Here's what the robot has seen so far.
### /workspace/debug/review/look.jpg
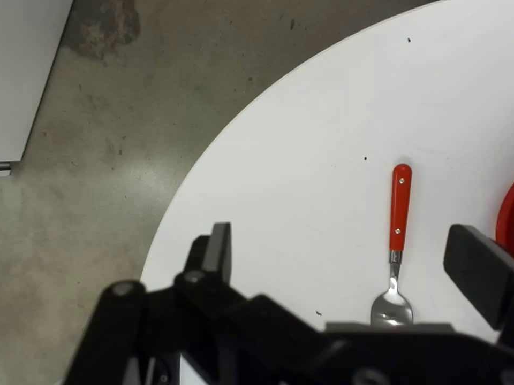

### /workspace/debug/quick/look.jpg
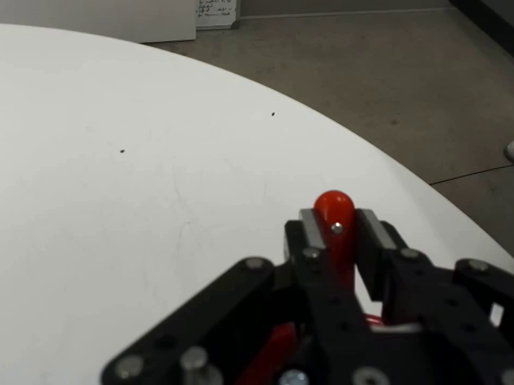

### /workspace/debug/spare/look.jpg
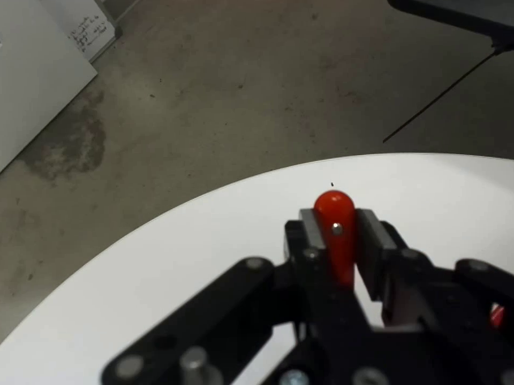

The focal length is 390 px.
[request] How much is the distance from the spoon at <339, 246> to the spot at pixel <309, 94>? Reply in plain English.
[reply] Roughly 1238 millimeters in a straight line.
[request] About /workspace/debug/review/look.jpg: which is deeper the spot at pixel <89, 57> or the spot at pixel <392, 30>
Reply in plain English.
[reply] Looks like the spot at pixel <89, 57>.
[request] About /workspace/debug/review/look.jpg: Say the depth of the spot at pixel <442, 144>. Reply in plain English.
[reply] Looks like 381 millimeters.
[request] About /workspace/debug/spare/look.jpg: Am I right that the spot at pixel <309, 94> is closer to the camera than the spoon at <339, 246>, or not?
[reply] no
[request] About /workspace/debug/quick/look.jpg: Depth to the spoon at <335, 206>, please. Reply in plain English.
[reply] About 158 millimeters.
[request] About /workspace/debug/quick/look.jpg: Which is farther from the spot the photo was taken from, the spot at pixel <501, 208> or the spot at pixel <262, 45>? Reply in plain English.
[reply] The spot at pixel <262, 45> is more distant.
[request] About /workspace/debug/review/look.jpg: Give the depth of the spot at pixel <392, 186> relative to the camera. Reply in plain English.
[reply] About 400 millimeters.
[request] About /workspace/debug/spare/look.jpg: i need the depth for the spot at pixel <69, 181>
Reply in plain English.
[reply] The depth is 1391 millimeters.
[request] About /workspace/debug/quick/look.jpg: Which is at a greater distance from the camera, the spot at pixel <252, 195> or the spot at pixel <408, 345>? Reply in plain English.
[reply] It's the spot at pixel <252, 195>.
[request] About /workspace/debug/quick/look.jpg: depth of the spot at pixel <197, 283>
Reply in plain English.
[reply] I'd estimate 231 millimeters.
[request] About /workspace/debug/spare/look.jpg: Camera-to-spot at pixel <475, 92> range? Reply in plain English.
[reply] Roughly 1199 millimeters.
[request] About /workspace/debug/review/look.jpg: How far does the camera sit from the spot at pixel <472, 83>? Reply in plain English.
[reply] That's 367 millimeters.
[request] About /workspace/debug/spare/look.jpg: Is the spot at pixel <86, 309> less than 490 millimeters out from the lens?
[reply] yes
